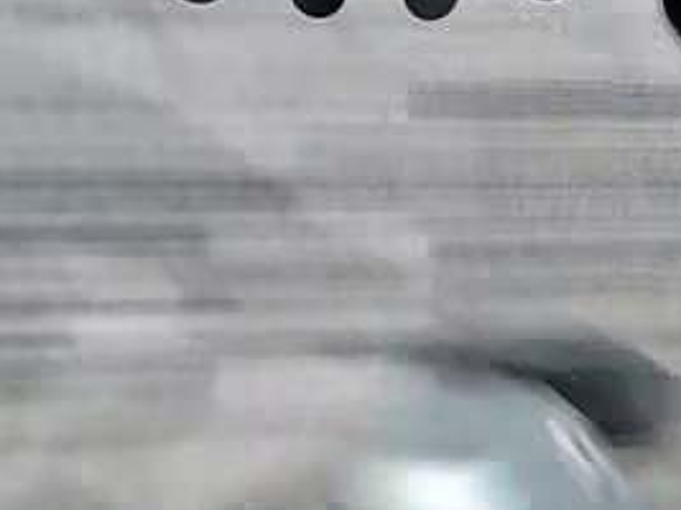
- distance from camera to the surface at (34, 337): 634mm
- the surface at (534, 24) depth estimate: 652mm
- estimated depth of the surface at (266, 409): 646mm
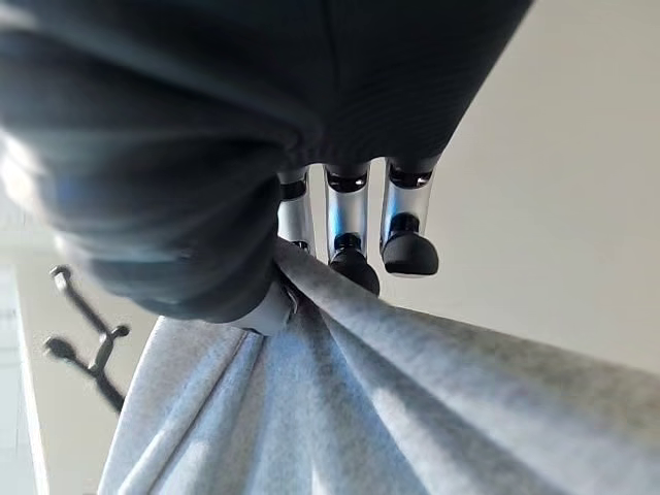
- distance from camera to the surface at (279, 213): 142mm
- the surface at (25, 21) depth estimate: 37mm
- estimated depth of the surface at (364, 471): 106mm
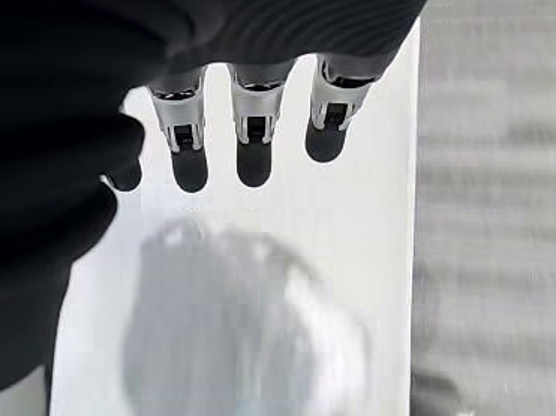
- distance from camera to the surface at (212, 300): 255mm
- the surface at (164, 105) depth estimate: 135mm
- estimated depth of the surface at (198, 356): 255mm
